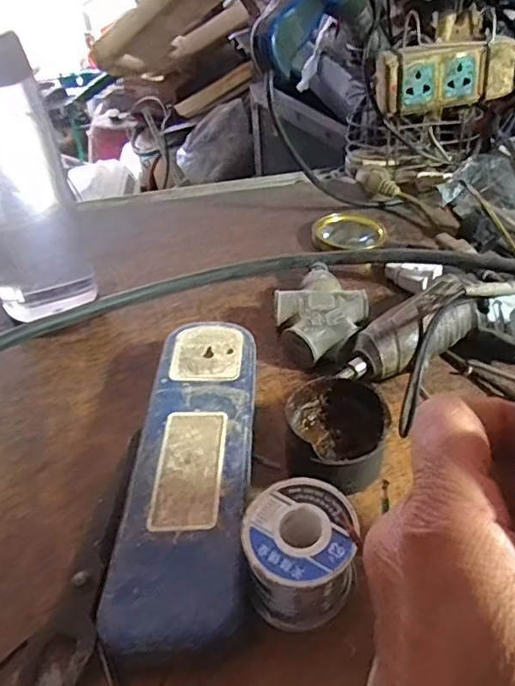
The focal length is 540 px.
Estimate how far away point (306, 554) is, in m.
0.233
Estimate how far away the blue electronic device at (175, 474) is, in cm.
30.2
